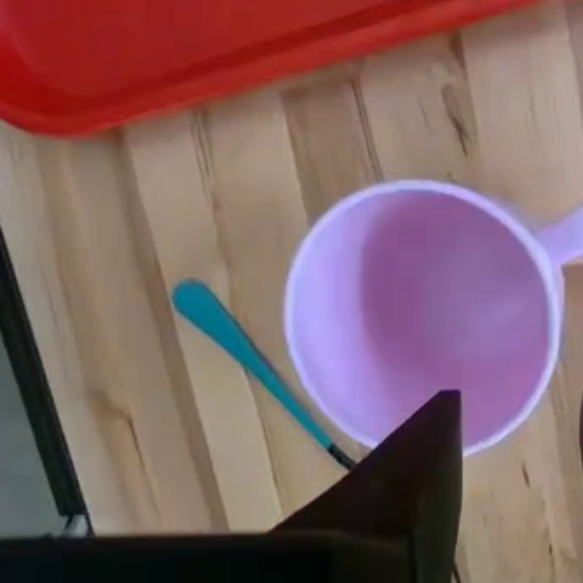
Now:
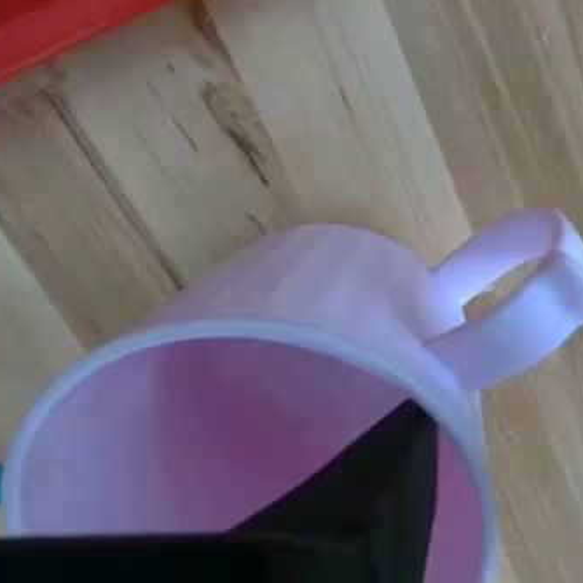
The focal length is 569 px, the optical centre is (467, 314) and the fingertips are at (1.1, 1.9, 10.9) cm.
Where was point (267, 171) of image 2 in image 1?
[469, 147]
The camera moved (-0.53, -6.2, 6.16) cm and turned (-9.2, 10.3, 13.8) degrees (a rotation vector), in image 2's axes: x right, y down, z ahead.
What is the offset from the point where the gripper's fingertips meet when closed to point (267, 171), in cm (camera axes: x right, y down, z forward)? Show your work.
Same point in image 1: (469, 147)
Lens distortion: small
Without the rotation = (469, 147) rotated by (9.2, -10.3, -13.8) degrees = (308, 55)
Shift in y = 55 - 171 = -116 px
Pixels from centre = 55 - 314 = -259 px
Depth = (focal length · move down - pixels from centre · move ahead) / shift = (569 · (-6.2) - (-259) · 6.16) / (-116) = (-3527.8 - (-1595.44)) / (-116) = -1932.36 / (-116) = 16.7 cm
Right of the camera = (x - centre x) · depth / focal length = (267 - 467) · 16.7 / 569 = -5.9 cm
Down from the camera = (y - centre y) · depth / focal length = (171 - 314) · 16.7 / 569 = -4.2 cm
From the fingertips = (right, down, depth) - fingertips = (-5.9, -4.2, 16.7) - (1.1, 1.9, 10.9) = (-7.0, -6.1, 5.8) cm
Between the fingers? no
